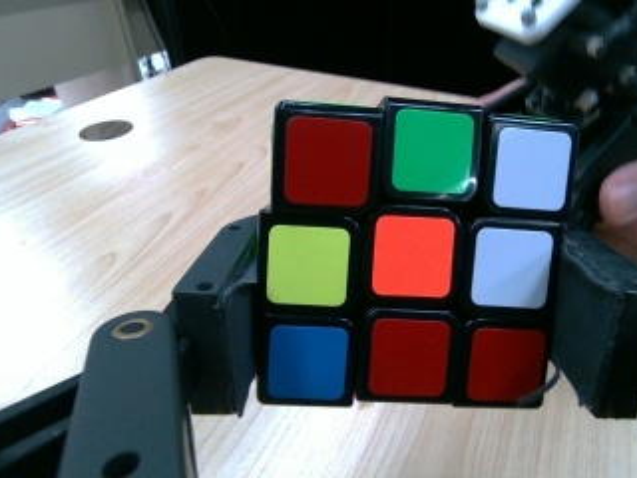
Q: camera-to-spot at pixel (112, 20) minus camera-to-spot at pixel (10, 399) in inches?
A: 57.6
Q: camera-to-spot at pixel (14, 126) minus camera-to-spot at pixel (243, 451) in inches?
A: 67.2
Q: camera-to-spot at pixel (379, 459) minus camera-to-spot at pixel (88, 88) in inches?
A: -66.3
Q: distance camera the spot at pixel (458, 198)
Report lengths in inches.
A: 3.2
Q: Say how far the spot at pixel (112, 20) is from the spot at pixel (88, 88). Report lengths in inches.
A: 12.8
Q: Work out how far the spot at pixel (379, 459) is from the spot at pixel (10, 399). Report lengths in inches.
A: 6.6
